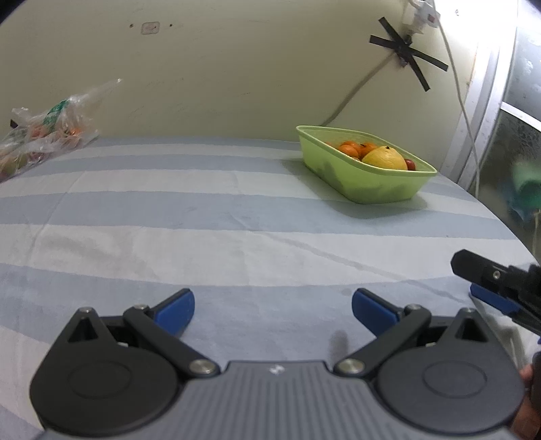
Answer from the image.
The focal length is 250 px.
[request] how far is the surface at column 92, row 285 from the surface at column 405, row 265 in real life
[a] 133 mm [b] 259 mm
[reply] b
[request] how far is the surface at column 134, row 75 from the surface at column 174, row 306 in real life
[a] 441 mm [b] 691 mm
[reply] a
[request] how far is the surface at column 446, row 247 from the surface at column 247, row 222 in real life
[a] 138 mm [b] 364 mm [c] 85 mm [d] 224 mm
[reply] d
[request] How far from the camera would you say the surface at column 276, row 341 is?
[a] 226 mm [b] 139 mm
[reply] b
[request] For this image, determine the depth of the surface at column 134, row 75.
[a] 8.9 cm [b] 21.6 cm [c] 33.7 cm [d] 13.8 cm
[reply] c
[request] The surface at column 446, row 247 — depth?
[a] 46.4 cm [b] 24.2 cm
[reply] b
